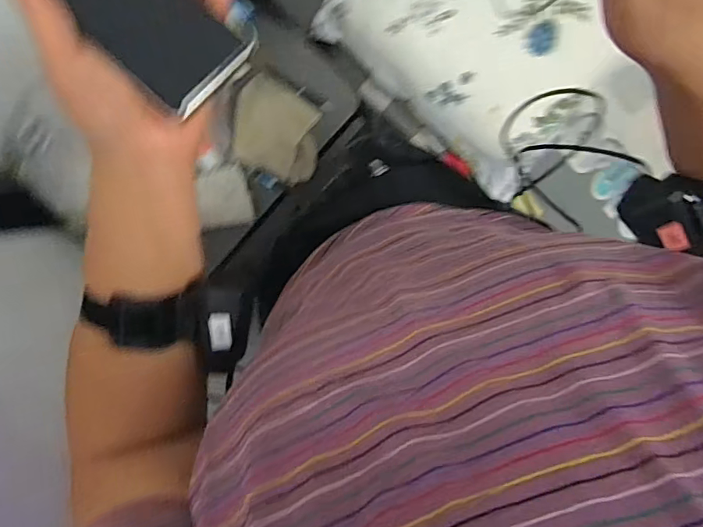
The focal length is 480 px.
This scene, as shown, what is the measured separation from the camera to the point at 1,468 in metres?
0.451

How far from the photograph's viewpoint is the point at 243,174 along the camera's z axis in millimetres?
829

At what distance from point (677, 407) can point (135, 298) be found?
28.9 centimetres

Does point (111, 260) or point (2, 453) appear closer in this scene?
point (111, 260)

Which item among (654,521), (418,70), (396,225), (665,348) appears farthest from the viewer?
(418,70)

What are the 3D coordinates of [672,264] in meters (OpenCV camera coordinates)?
(0.172, 0.001, 0.257)

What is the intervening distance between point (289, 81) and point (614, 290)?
2.383ft

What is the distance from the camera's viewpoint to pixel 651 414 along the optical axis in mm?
183

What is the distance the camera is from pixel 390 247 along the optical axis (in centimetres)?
35.1

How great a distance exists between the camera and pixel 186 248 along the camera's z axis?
0.316 m

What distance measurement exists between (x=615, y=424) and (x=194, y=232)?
0.855ft

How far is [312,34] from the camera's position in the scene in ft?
2.631

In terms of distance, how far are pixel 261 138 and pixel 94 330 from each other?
0.532 m

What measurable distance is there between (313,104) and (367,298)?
605mm

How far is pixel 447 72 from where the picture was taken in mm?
747

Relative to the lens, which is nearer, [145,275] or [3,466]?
[145,275]

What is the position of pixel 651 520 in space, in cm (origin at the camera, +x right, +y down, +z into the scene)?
(10.0, 8.5, 15.9)

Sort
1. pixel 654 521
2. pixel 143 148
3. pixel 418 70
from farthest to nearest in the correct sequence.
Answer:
pixel 418 70, pixel 143 148, pixel 654 521

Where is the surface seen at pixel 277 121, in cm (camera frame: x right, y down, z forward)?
(-12.2, -23.3, 78.2)

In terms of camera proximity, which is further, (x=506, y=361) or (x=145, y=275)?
(x=145, y=275)

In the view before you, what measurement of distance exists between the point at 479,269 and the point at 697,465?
0.443 ft

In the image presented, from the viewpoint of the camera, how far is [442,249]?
0.316 meters

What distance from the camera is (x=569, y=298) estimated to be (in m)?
0.231
